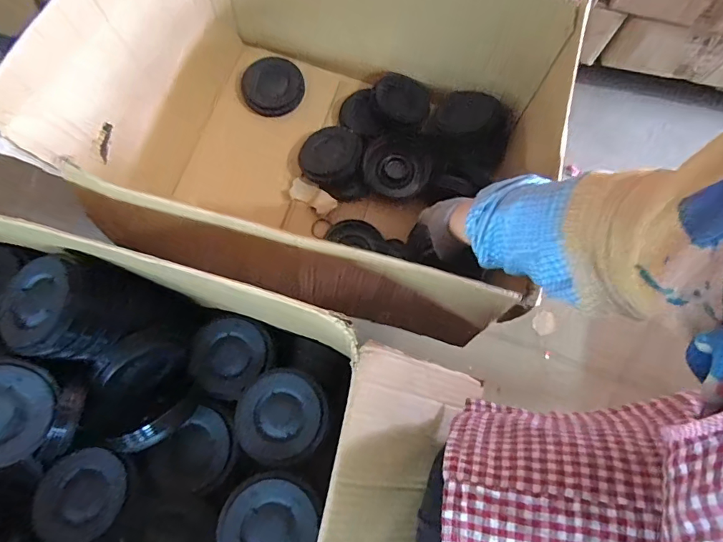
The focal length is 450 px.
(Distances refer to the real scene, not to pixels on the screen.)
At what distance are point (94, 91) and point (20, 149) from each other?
5.52 inches

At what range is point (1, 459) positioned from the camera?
1.676ft

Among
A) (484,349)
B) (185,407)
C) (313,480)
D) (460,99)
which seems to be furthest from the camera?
(484,349)

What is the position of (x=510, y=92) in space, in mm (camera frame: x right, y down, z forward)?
(275, -329, 824)

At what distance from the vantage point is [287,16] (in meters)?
0.815

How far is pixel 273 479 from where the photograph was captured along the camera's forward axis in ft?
1.787

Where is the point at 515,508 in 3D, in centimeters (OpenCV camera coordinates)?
(10.8, 16.6, 31.4)

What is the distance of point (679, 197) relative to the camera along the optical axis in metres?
0.274

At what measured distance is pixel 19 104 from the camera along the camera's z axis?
0.569 m

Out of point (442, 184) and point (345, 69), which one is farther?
point (345, 69)

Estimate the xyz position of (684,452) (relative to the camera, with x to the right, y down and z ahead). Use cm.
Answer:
(17.5, 9.9, 24.2)

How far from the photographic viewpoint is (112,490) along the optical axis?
0.553 meters

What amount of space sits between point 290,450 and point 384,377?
20.5cm

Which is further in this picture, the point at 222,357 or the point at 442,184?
the point at 442,184

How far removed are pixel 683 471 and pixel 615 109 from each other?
1.363 m

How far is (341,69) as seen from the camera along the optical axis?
3.046 ft

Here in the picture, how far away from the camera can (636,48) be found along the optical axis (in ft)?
4.001

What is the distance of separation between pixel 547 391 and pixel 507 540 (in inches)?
36.28

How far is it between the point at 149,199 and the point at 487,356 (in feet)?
2.974

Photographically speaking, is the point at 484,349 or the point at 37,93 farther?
the point at 484,349

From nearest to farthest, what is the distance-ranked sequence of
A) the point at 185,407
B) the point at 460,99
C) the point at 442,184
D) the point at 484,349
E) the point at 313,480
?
the point at 313,480 < the point at 185,407 < the point at 442,184 < the point at 460,99 < the point at 484,349

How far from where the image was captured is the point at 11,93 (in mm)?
554

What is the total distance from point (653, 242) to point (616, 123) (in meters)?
1.270
